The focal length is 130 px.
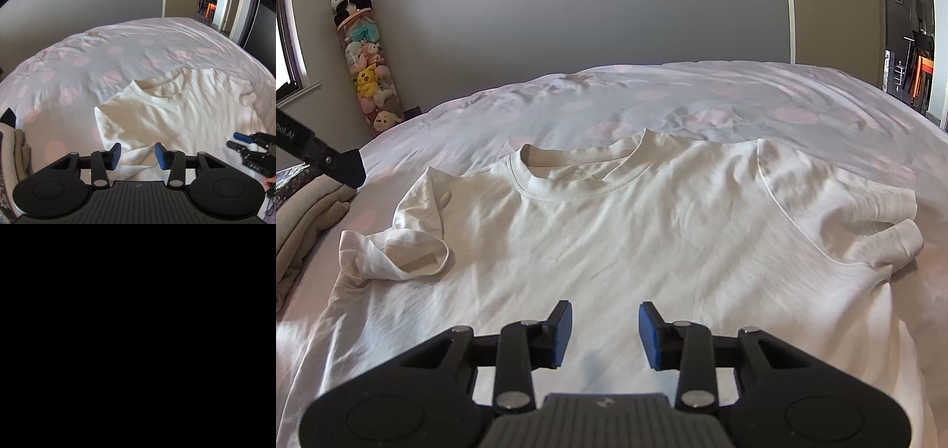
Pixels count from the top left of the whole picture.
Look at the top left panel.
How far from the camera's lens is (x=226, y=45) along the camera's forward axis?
1.855 ft

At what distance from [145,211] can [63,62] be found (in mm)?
597

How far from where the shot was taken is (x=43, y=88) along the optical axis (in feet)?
1.240

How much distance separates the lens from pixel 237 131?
28.7 cm

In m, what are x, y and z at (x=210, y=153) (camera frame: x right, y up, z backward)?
(0.173, -0.090, -0.262)

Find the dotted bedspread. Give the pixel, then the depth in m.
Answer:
(77,65), 0.437 m

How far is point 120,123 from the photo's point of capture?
0.973 ft

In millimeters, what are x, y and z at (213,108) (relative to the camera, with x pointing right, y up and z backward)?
(216, 21, -325)

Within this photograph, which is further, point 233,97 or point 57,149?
point 233,97

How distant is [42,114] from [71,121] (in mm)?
125

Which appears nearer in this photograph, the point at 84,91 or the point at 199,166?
the point at 199,166

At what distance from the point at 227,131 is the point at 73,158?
0.358 m

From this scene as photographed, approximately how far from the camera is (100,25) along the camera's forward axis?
1.203 m

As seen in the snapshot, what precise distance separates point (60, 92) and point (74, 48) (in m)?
0.320

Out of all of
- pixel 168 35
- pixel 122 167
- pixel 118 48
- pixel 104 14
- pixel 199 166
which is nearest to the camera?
pixel 199 166

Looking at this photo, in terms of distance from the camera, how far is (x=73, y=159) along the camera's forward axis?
0.082m

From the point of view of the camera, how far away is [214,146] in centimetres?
27.0

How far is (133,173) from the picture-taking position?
0.241 meters

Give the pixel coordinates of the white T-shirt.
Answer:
[164,117]
